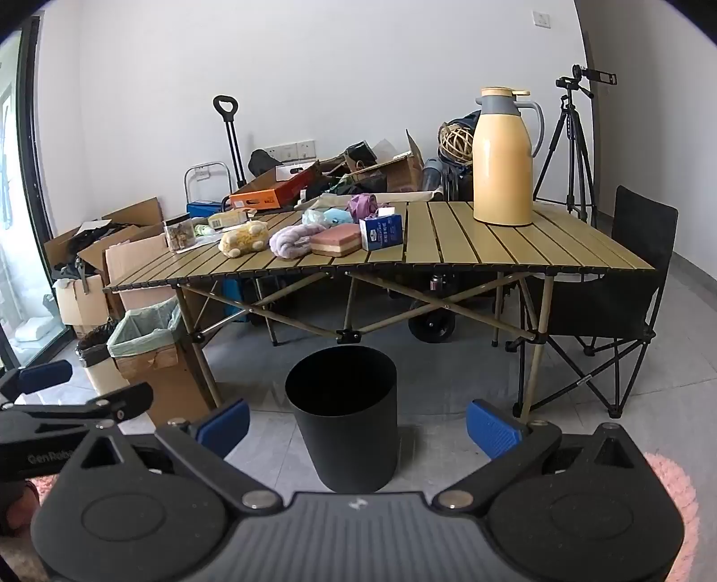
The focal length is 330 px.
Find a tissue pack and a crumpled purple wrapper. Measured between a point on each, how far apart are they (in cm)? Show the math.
Tissue pack: pixel (381, 231), depth ~ 55.9 cm
Crumpled purple wrapper: pixel (365, 205), depth ~ 62.1 cm
Gap in the image plane ~ 7.5 cm
Depth gap = 62.1 - 55.9 = 6.2 cm
Straight-line distance = sqrt(gap in the image plane**2 + depth gap**2) = sqrt(7.5**2 + 6.2**2) = 9.7 cm
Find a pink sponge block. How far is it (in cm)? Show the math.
Pixel: (335, 240)
Opposite edges: (312, 249), (360, 235)
Span in the image = sqrt((360 - 312)**2 + (249 - 235)**2) = 50 px
Actual span ~ 8.7 cm
Distance from the camera = focal length * actual span / span in the image = 330 * 8.7 / 50 = 57.4 cm
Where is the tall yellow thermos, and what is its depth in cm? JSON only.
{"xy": [502, 159], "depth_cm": 58.6}
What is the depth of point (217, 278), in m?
0.569
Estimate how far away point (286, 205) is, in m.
1.092
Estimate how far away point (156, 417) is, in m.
0.835
